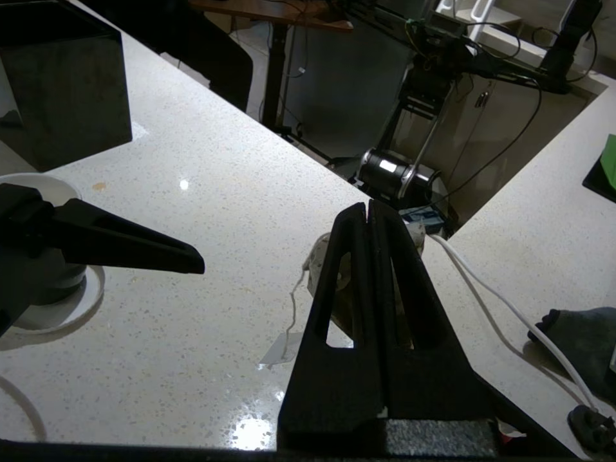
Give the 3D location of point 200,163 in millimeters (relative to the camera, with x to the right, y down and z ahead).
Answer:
(-153, -97, 605)

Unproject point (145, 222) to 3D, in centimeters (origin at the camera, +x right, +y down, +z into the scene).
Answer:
(-19.1, -1.0, 50.3)

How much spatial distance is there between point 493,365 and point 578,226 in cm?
36.2

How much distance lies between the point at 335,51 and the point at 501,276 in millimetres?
1516

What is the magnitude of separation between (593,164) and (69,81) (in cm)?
93.0

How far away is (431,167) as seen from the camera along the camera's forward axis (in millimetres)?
1717

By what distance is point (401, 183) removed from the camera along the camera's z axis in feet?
4.54

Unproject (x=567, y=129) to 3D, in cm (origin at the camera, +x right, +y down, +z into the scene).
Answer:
(60.5, -23.8, 92.9)

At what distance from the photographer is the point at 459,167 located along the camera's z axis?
1.62 metres

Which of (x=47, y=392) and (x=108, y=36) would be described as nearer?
(x=47, y=392)

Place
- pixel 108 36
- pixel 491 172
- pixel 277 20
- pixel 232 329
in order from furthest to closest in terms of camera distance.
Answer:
pixel 491 172 → pixel 277 20 → pixel 108 36 → pixel 232 329

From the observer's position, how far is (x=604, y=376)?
1.357 feet

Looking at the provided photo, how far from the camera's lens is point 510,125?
1.41m

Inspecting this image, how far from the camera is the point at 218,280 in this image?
456 mm

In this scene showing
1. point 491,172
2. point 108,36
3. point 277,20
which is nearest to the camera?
point 108,36

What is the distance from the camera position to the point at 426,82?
129.5 centimetres

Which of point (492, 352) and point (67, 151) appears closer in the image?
point (492, 352)

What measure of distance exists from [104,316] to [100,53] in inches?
12.55

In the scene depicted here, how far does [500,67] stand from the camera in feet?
4.07

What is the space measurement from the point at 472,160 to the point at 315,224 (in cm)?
122.5

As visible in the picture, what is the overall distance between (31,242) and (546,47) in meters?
1.56

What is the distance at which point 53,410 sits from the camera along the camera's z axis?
0.34 m

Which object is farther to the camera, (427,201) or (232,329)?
(427,201)
